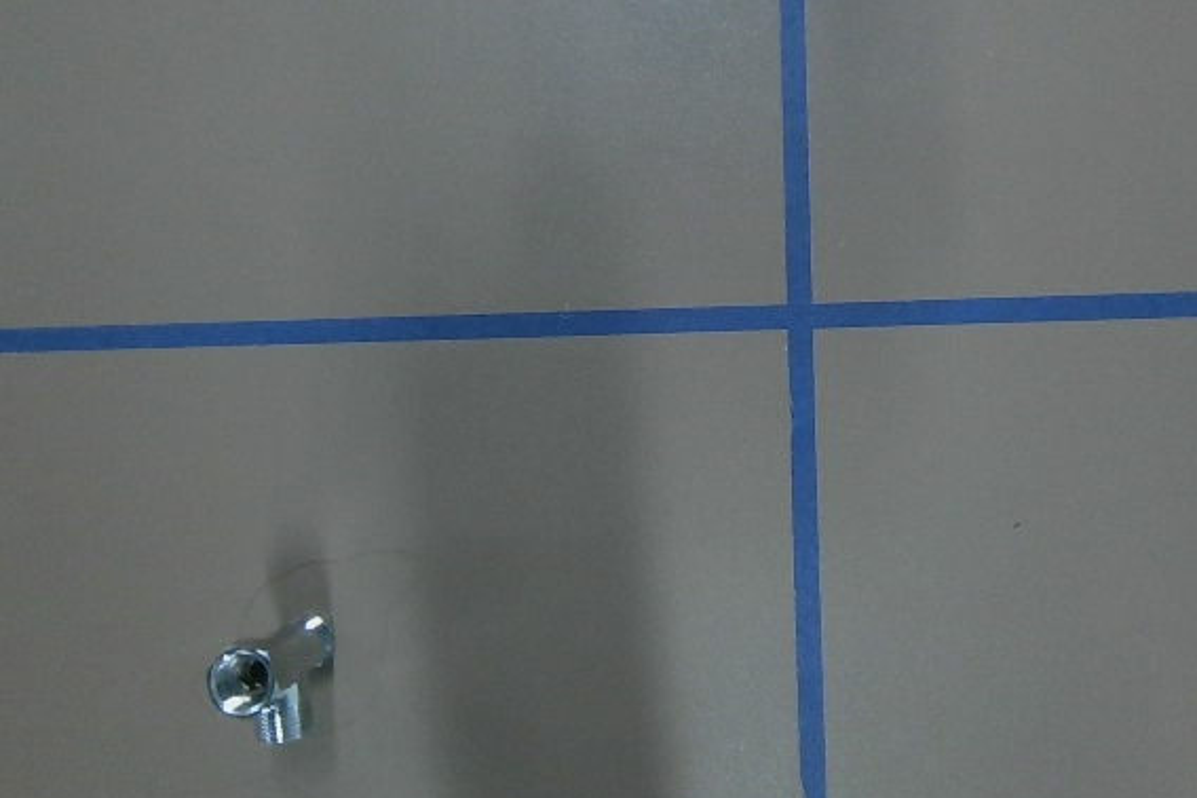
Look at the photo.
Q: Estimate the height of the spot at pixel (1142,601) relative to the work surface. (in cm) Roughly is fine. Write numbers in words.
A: zero centimetres
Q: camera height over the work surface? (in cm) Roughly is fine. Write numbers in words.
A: thirty-nine centimetres
